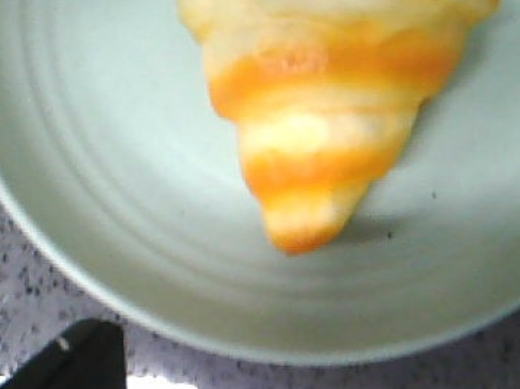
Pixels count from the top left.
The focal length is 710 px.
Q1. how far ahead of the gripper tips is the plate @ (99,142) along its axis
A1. 9.4 centimeters

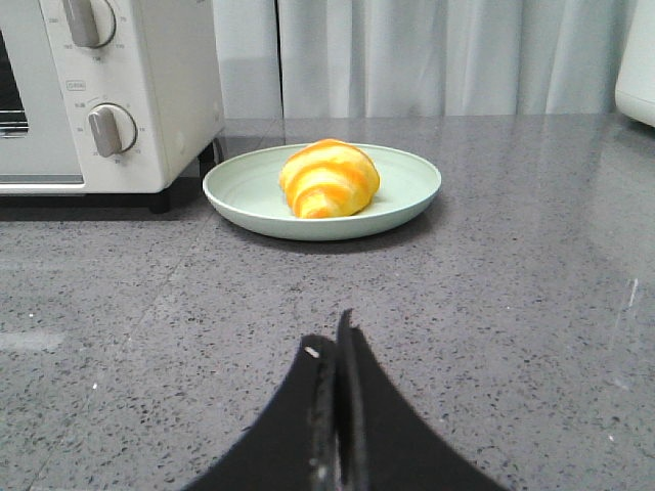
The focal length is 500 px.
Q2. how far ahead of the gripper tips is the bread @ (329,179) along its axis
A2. 27.5 centimeters

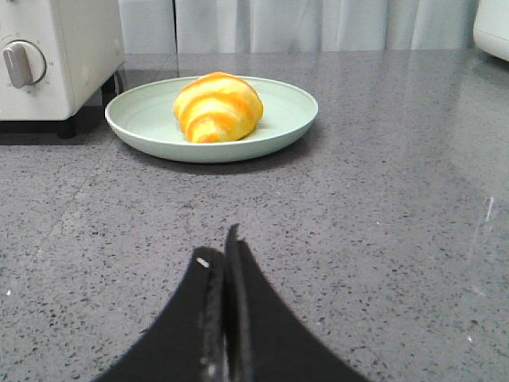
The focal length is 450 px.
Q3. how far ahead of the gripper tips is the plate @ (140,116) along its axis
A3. 33.9 centimeters

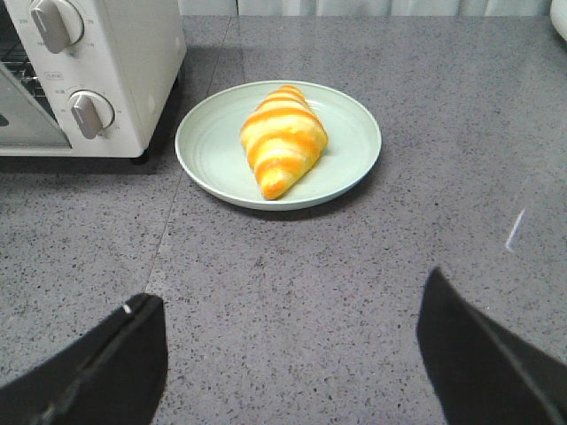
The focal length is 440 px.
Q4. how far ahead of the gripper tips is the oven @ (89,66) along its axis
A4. 24.8 centimeters

